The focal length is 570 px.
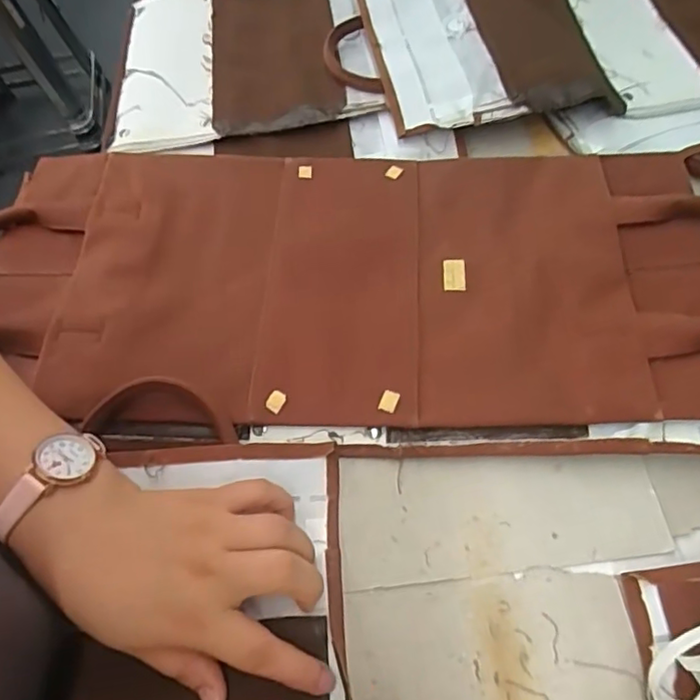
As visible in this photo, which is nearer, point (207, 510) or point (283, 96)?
point (207, 510)

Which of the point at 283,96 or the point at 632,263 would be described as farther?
the point at 283,96

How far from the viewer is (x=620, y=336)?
14.38 inches

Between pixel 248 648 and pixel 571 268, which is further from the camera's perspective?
pixel 571 268

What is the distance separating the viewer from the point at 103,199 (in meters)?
0.449

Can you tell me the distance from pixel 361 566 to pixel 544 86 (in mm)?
400

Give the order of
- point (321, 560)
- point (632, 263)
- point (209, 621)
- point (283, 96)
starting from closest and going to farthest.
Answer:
point (209, 621)
point (321, 560)
point (632, 263)
point (283, 96)

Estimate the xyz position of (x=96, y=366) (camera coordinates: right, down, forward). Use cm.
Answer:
(-16.9, 1.0, 38.5)

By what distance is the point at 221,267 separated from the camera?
422mm

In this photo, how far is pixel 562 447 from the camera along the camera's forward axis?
13.56 inches

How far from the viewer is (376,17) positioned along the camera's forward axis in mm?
551

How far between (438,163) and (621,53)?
0.768ft

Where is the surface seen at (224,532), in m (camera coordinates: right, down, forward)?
(-0.065, 0.095, 0.303)

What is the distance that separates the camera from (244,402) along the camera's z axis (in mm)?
370

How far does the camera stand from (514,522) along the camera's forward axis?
0.337 meters

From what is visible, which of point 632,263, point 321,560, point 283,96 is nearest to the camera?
point 321,560

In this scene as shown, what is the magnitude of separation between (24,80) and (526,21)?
6.105 ft

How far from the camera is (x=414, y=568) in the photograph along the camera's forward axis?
0.330m

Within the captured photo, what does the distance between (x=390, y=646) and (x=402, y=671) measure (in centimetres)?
1.3

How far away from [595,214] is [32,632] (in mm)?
420

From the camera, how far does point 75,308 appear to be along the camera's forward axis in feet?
1.331

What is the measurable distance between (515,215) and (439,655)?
0.300 m

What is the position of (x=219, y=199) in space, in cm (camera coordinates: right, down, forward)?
(-10.3, -12.0, 45.0)
